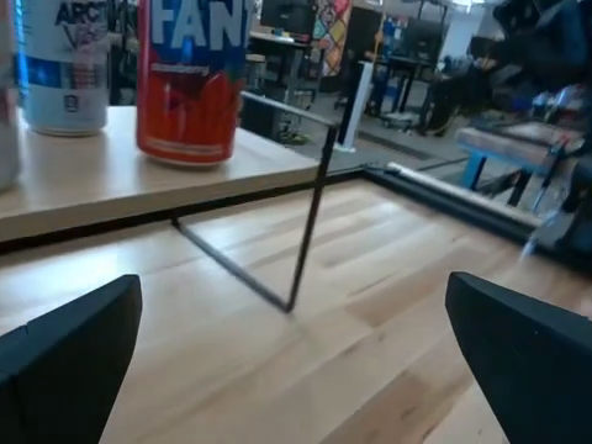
To decrease the gap between the red Fanta can at (x=194, y=30) and the white can at (x=62, y=26) by moving only the red Fanta can at (x=194, y=30), do I sweep it right or left in the image? -> left
If x runs from the photo's left edge rightward, is the red Fanta can at (x=194, y=30)'s x minus the white can at (x=62, y=26)'s x positive? -> yes
